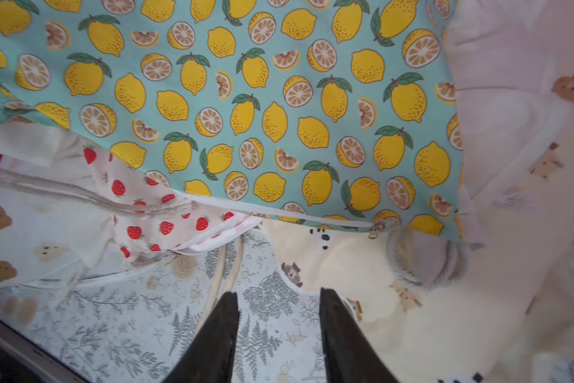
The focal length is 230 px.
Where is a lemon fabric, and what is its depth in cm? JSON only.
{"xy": [271, 90], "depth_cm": 16.6}
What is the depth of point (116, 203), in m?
0.255
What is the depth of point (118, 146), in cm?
15.8
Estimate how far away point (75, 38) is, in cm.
15.3
